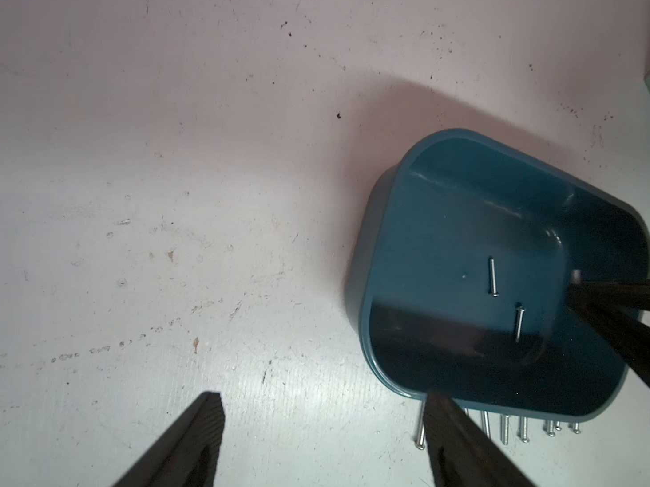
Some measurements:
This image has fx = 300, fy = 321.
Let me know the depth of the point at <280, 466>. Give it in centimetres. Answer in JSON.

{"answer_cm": 23.9}

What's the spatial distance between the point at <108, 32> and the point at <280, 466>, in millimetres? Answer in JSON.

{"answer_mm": 316}

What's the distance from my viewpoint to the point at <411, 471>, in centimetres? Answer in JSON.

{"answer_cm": 27.3}

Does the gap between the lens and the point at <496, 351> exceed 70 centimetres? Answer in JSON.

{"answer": false}

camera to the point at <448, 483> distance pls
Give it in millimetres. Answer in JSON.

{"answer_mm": 82}

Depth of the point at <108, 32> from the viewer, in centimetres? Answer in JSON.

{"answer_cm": 18.7}

